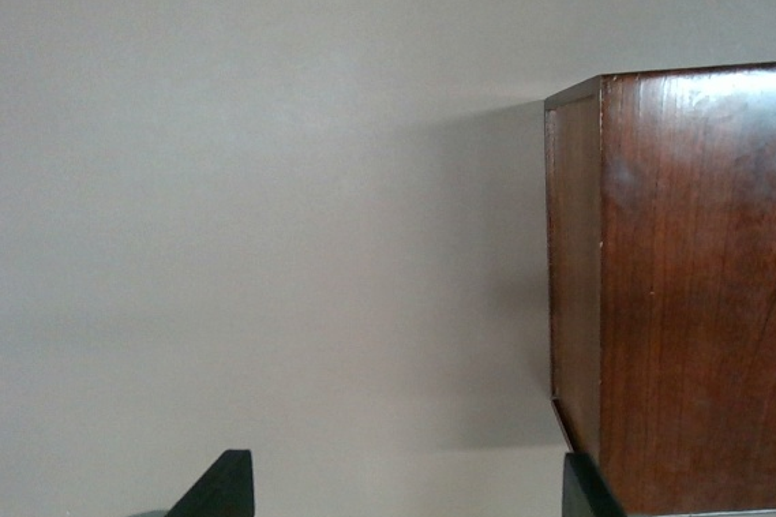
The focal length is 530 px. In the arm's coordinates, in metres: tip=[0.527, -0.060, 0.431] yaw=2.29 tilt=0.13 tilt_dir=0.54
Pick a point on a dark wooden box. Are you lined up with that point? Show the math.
Dark wooden box: pixel (711, 190)
Going straight down, the gripper lands at: (440, 253)
Error right in the picture ≈ 0.193 m
Error up in the picture ≈ 0.075 m
Picture right, in the arm's axes = (cos(yaw), sin(yaw)) = (cos(2.29), sin(2.29)) = (-0.659, 0.752)
Picture up, in the arm's axes = (-sin(yaw), cos(yaw)) = (-0.752, -0.659)
Move = error right * picture right + error up * picture up = 0.193 * (-0.659, 0.752) + 0.075 * (-0.752, -0.659) = (-0.184, 0.096) m
New position = tip + move = (0.527, -0.060) + (-0.184, 0.096) = (0.343, 0.036) m
Distance to move = sqrt((-0.184)^2 + 0.096^2) = 0.208 m
Lined up (within 0.02 m)? 0.208 >= 0.02, so no
